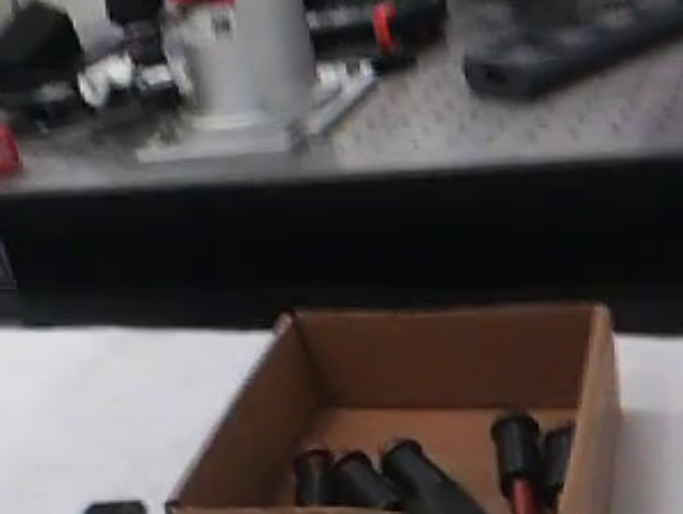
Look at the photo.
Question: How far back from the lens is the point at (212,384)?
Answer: It's roughly 60.2 cm from the lens.

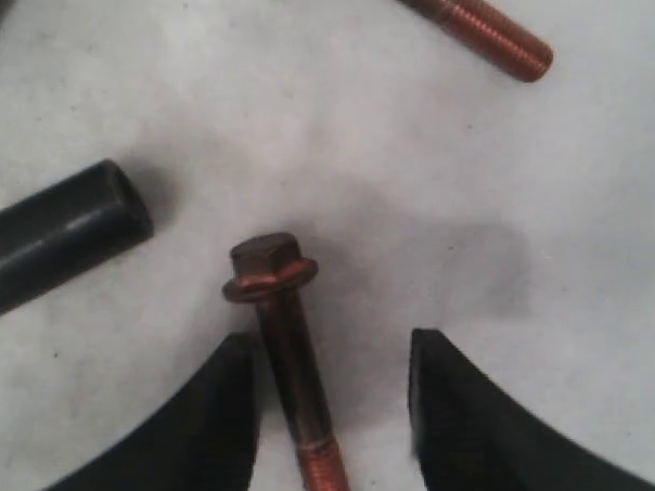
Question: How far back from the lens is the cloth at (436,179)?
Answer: It's roughly 12.7 cm from the lens.

